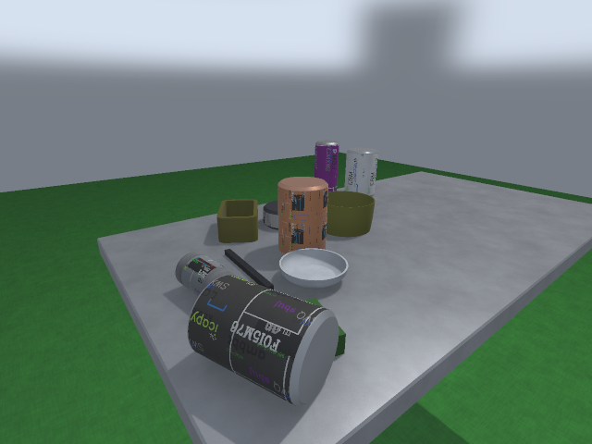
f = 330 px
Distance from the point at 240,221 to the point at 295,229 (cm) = 10.8
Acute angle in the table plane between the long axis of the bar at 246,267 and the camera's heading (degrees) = 35
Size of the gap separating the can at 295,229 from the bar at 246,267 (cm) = 6.2
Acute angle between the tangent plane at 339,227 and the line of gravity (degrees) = 5
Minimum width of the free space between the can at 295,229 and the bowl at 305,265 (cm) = 0.7
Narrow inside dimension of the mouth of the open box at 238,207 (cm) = 5.3
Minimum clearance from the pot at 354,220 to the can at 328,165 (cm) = 10.2
